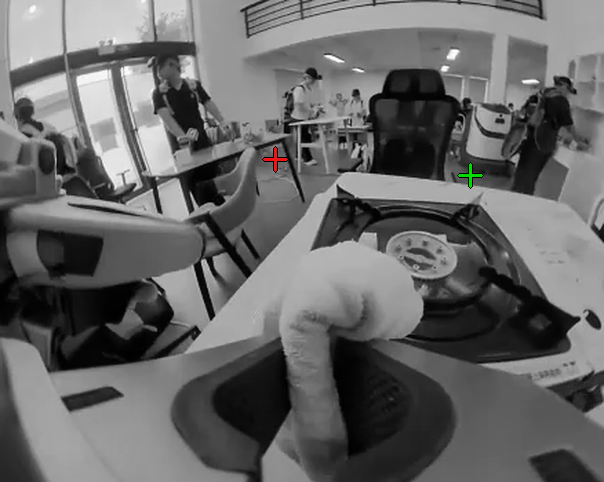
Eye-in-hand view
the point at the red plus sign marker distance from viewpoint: 3.91 meters
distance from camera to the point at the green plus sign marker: 2.39 meters
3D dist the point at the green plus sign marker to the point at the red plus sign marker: 3.42 meters
